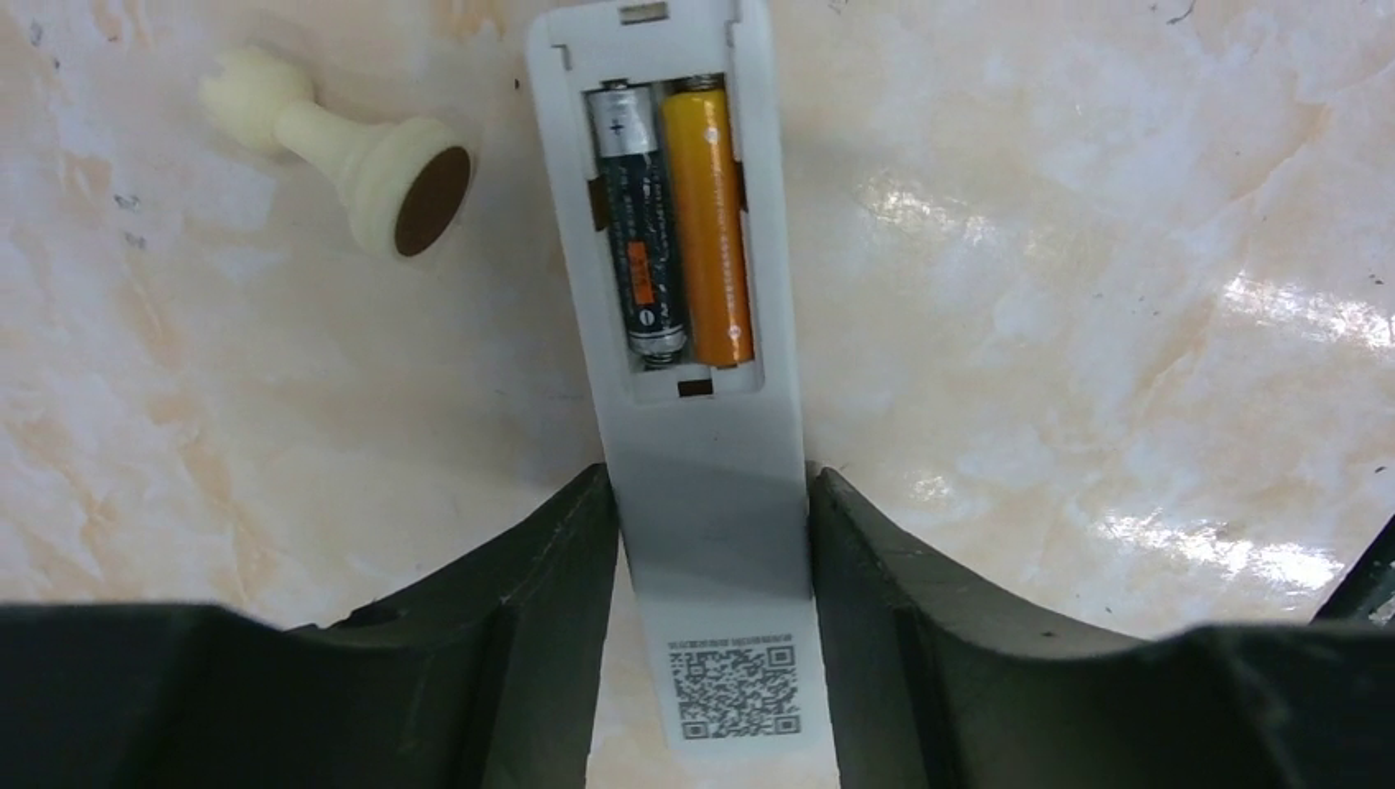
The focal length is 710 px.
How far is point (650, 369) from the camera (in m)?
0.121
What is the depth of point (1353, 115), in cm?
12.1
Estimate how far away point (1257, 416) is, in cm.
14.4
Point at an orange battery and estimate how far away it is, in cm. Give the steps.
Pixel: (704, 173)
Edges: (691, 77), (729, 366)
Size in the image = sqrt((729 - 691)^2 + (366 - 77)^2) = 291 px
Actual size: about 4.4 cm
Distance = focal length * actual size / size in the image = 710 * 4.4 / 291 = 10.7 cm
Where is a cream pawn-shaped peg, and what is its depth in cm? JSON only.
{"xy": [393, 165], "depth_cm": 10.6}
